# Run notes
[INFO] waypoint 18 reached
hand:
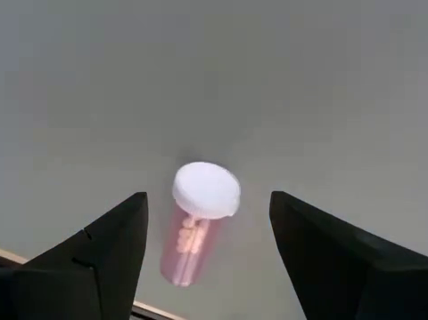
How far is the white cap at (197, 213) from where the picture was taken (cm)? 11.2 cm
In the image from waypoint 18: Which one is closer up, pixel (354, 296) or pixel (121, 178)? pixel (354, 296)
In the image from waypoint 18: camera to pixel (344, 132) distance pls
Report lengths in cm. 11.5 cm
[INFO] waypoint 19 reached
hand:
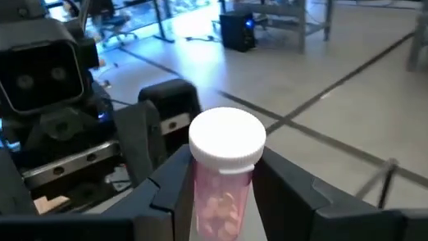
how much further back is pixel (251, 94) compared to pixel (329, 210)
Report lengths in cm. 260.1 cm
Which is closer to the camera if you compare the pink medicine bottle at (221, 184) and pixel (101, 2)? the pink medicine bottle at (221, 184)
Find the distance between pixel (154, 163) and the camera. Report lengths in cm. 17.4 cm
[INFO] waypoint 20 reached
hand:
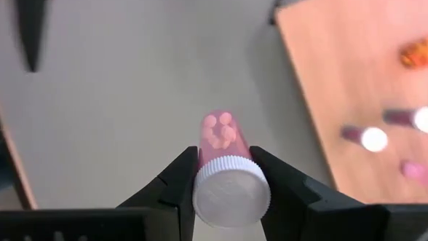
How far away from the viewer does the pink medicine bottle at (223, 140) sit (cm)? 11.8 cm
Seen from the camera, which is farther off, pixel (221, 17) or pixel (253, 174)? pixel (221, 17)
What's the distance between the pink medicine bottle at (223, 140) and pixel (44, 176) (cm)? 45.4 cm
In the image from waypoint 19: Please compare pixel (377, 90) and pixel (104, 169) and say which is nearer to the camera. pixel (104, 169)
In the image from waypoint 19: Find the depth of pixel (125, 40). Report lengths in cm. 448.2 cm
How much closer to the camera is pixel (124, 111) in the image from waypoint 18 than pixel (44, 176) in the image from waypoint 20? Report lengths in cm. 31.5 cm
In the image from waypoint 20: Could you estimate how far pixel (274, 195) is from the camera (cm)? 7.8 cm
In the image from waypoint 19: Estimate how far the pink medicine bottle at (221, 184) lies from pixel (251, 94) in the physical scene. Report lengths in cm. 260.9 cm
